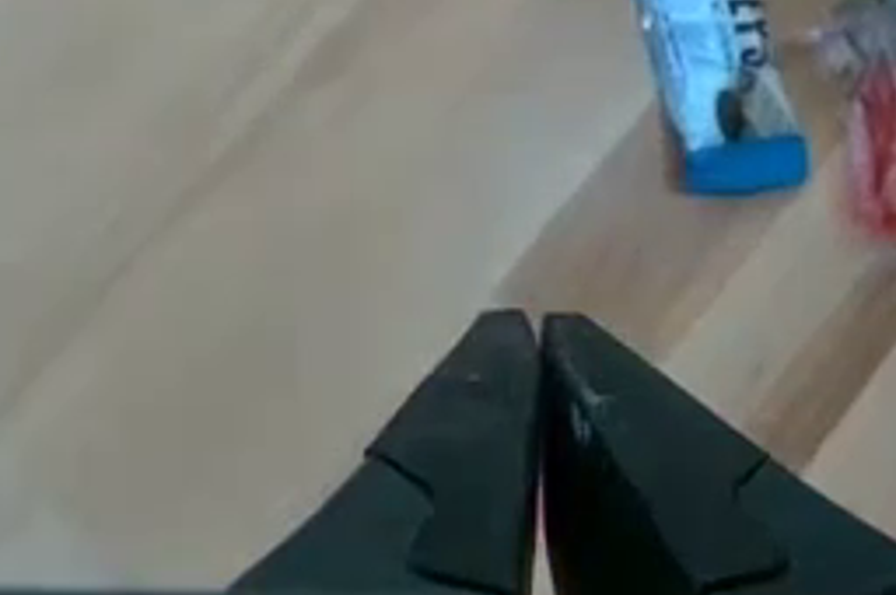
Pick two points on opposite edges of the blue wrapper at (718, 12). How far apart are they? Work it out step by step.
True size ≈ 3.1 cm
Edge pixels: (646, 31), (765, 0)
Apparent size = sqrt((765 - 646)^2 + (31 - 0)^2) = 123 px
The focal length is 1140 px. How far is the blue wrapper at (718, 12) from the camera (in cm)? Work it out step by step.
Depth = focal length * true size / apparent size = 1140 * 3.1 / 123 = 28.7 cm
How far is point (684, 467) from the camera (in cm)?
7.3
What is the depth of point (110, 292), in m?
0.265
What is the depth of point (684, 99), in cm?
28.5
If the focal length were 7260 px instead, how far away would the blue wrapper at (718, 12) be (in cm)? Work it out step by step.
Depth = focal length * true size / apparent size = 7260 * 3.1 / 123 = 183.0 cm
